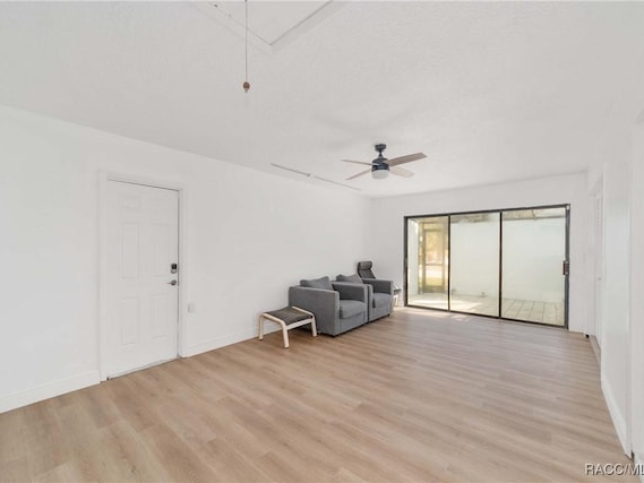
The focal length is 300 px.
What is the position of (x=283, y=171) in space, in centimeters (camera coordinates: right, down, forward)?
(-60, -106, 451)

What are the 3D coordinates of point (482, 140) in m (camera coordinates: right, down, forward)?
(1.74, -1.10, 3.37)

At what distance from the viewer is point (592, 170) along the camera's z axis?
410 cm

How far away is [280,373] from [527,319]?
181 inches

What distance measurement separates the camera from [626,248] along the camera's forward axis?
6.95ft

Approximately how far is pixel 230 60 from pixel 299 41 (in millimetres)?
478

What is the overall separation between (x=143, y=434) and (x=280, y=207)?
3.42m

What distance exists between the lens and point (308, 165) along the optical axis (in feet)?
14.0

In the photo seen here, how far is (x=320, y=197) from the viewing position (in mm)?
5694

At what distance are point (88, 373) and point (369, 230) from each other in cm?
572

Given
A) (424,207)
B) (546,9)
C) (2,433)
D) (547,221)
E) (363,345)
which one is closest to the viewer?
(546,9)

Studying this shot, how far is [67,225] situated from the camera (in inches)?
104

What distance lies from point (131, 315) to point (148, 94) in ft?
7.40

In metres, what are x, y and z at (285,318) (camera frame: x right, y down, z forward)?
(-0.51, 1.06, 4.11)

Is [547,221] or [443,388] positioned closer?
[443,388]

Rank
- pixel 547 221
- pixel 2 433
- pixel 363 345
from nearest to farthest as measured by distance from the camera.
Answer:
pixel 2 433, pixel 363 345, pixel 547 221

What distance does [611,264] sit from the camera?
8.45ft

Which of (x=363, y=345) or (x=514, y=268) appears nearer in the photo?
(x=363, y=345)

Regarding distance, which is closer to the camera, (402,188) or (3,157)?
(3,157)

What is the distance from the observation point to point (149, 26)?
5.14 feet

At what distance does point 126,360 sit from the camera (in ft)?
10.1

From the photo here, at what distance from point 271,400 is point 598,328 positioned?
4589mm

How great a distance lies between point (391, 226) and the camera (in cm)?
691
